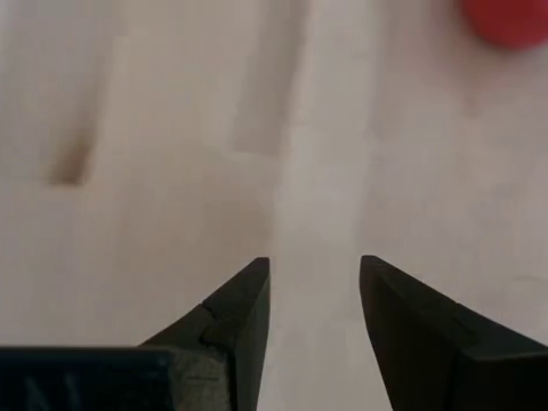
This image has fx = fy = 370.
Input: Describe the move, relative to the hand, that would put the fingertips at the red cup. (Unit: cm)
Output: 10.6 centimeters right, 7.7 centimeters up and 10.3 centimeters forward
